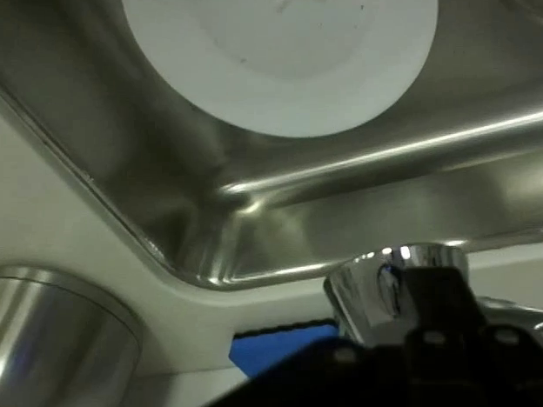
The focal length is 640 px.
the surface at <323, 131> depth from viewpoint: 21.5 inches
depth to the white plate at <283, 12>: 19.2 inches
estimated depth of the steel pot at <24, 352>: 20.4 inches
the surface at <6, 23> or the surface at <102, 397> farther away: the surface at <102, 397>
the steel sink at <53, 141> distance to camera: 18.5 inches
line length the steel sink at <53, 141> to the white plate at <283, 12>: 7.6 inches
the surface at <106, 379> camera depth: 21.7 inches
